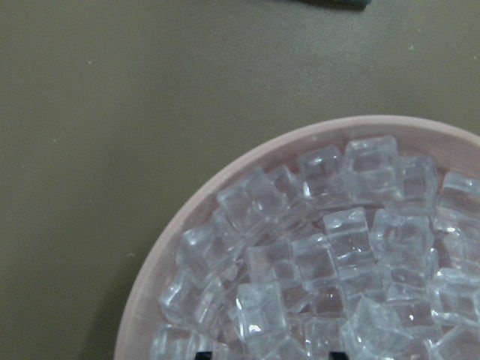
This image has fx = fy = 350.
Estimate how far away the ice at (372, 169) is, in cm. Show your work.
Real size ≈ 2.5 cm
Opposite edges: (342, 174), (401, 166)
Size in the image = √((401 − 342)² + (174 − 166)²) = 60 px
Distance = focal length × real size ÷ size in the image = 350 × 2.5 ÷ 60 = 14.6 cm
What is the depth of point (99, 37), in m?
0.216
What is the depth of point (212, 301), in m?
0.166
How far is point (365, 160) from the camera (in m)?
0.149
